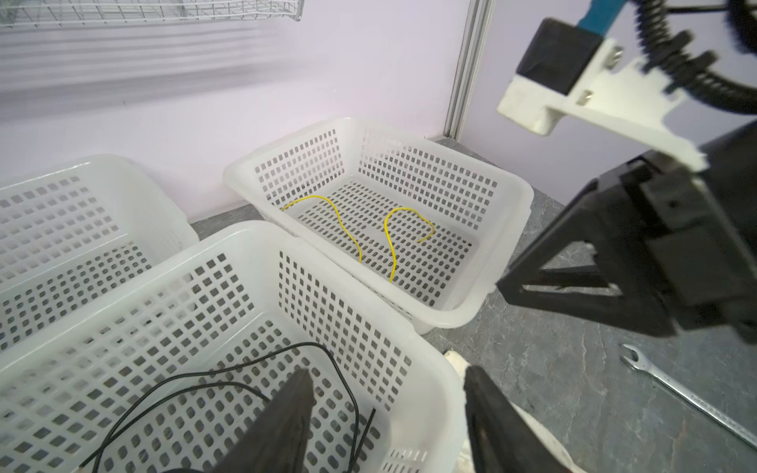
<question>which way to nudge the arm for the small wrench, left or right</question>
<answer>right</answer>
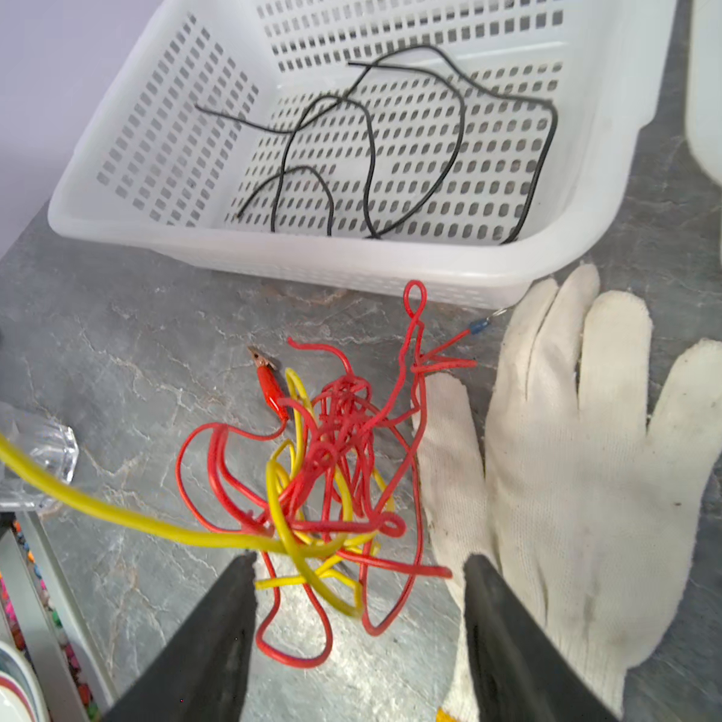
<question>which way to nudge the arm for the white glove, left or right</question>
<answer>right</answer>
